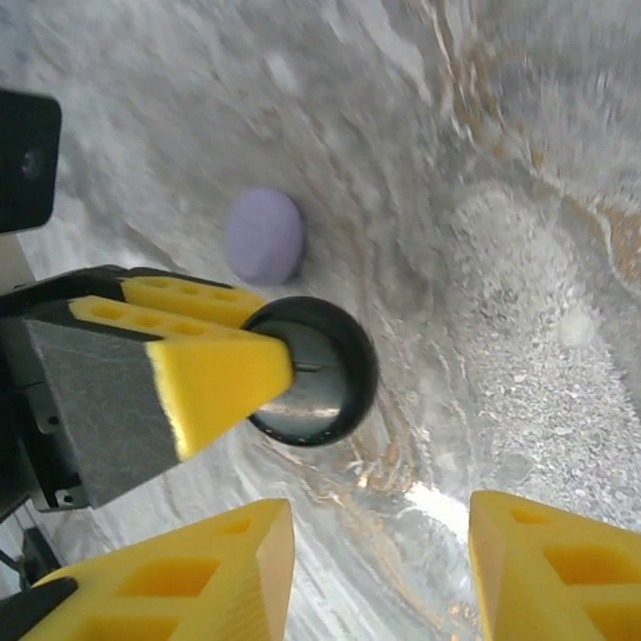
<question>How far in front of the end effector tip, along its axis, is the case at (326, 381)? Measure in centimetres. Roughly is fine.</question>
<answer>6 centimetres</answer>
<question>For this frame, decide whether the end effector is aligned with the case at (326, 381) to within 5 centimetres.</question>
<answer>Yes</answer>
